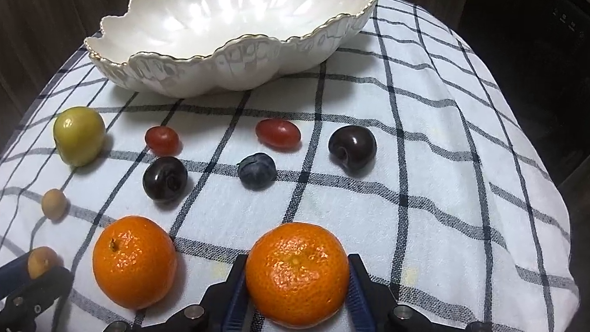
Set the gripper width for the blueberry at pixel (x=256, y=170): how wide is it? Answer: 2.2 centimetres
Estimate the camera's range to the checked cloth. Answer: Looks like 13.7 centimetres.
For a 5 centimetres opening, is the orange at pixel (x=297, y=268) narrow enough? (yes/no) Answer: yes
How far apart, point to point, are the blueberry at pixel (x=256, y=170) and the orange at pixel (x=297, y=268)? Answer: It comes to 7.2 centimetres.
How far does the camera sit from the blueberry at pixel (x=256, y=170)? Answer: The depth is 14.9 centimetres.
